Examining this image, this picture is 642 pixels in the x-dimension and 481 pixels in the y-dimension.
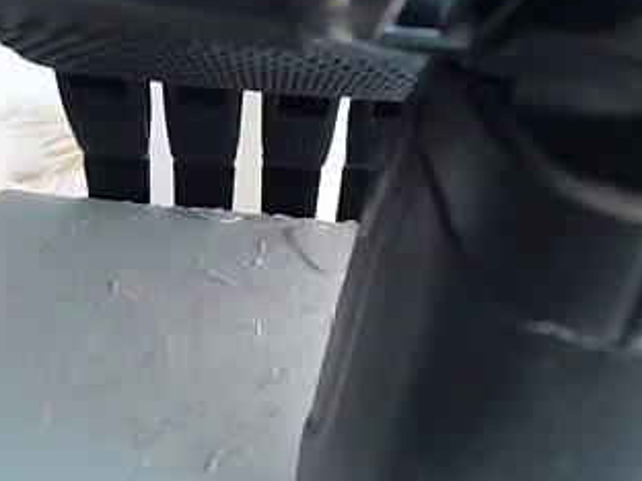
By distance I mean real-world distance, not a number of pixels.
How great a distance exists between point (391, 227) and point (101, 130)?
0.262 feet

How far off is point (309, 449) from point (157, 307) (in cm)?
4.7

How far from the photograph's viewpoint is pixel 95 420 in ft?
0.35

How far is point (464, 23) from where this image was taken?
0.06m

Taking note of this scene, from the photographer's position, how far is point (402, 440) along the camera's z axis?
0.208 feet

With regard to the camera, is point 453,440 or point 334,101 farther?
point 334,101

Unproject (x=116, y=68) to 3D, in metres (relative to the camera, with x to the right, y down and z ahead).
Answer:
(-0.029, -0.024, 0.087)

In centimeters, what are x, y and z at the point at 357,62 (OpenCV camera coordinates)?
(0.4, -2.2, 7.7)

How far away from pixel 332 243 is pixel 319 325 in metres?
0.02

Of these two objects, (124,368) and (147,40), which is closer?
(147,40)

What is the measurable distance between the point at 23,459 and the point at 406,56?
0.287 feet

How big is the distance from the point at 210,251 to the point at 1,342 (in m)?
0.04

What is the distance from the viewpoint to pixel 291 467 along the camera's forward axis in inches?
4.16

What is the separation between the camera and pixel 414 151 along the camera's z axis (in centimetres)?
6.0

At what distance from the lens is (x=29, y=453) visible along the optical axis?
102mm

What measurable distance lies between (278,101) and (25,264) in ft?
0.18

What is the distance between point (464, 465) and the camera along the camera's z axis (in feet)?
0.20

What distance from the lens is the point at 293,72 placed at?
79 mm

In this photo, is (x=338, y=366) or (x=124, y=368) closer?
(x=338, y=366)

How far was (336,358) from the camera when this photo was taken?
0.243 feet

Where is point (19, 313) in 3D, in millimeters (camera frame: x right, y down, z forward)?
(-53, 13, 108)
